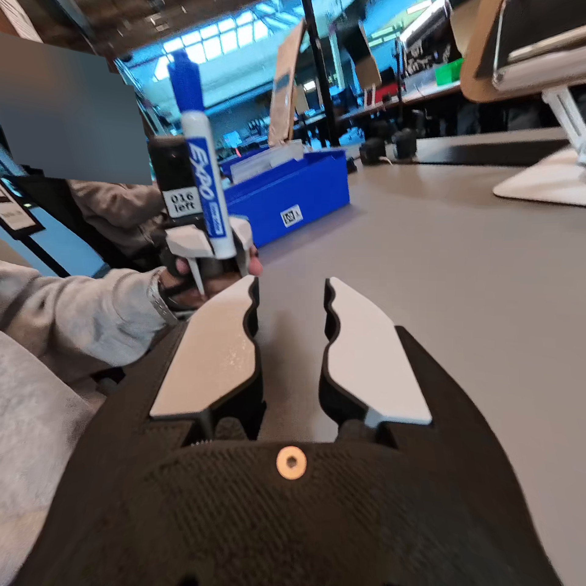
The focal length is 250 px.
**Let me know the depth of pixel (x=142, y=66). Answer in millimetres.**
4957 millimetres or so.

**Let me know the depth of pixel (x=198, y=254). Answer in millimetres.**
179 millimetres or so.

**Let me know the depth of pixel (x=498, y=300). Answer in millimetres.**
216 millimetres or so.

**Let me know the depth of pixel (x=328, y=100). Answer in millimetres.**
1487 millimetres or so.

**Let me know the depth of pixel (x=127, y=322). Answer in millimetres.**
327 millimetres or so.

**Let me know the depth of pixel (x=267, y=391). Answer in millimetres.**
224 millimetres or so.

